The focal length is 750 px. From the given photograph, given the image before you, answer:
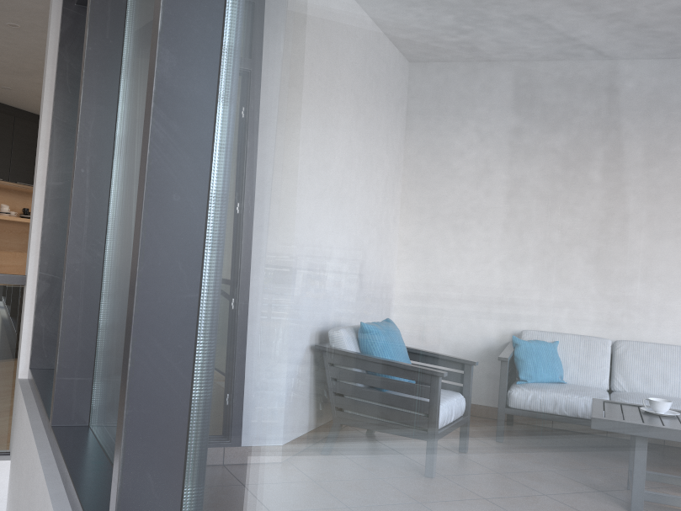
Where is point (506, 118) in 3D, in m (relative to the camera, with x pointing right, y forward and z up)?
(0.14, 0.63, 0.11)

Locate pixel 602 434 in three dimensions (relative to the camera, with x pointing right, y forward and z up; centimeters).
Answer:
(17, 50, -12)

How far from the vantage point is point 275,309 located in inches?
41.6

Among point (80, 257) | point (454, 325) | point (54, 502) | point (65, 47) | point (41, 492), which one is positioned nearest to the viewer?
point (454, 325)

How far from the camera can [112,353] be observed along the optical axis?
223cm

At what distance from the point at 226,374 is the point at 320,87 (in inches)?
20.1

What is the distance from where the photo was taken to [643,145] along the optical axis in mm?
495

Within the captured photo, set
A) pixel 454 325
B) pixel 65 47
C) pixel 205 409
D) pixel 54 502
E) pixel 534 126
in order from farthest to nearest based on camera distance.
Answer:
pixel 65 47, pixel 54 502, pixel 205 409, pixel 454 325, pixel 534 126

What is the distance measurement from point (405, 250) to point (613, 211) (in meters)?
0.27

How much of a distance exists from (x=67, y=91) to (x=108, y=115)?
127 centimetres

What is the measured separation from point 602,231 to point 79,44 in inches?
141

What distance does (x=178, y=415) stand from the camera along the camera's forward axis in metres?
1.39

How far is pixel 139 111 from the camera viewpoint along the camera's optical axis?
7.11ft

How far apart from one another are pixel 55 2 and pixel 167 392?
2.91 m

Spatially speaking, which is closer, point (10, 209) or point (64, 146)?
point (64, 146)

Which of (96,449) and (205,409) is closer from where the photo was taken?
(205,409)

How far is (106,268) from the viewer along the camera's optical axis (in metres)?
2.46

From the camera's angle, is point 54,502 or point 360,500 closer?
point 360,500

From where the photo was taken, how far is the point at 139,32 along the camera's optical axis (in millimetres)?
2278

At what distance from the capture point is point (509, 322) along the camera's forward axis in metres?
0.60

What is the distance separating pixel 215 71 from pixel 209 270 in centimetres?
38

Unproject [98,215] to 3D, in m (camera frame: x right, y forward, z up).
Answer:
(-0.82, 2.50, 0.14)

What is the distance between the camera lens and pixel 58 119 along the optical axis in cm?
359
